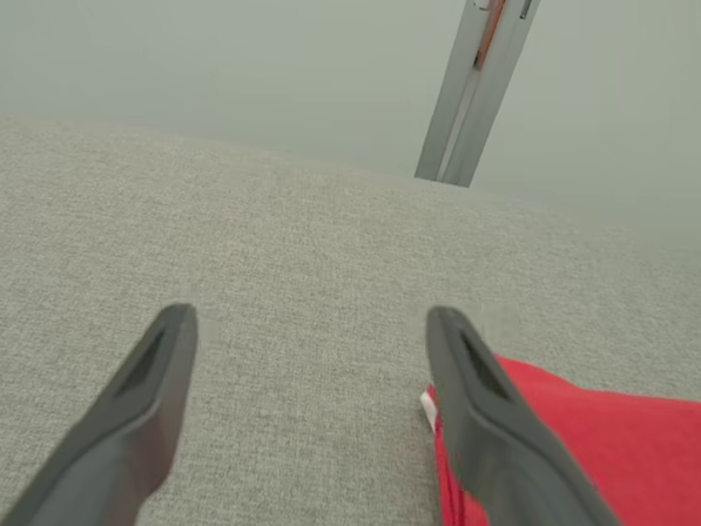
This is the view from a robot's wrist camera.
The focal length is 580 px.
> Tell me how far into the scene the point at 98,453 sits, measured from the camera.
67 mm
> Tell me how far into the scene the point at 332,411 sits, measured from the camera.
236 mm
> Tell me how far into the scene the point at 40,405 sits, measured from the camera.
205 mm
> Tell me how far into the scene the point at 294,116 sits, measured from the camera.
772 mm
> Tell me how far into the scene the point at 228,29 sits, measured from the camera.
711 mm
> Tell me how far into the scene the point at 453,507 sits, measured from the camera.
197 mm
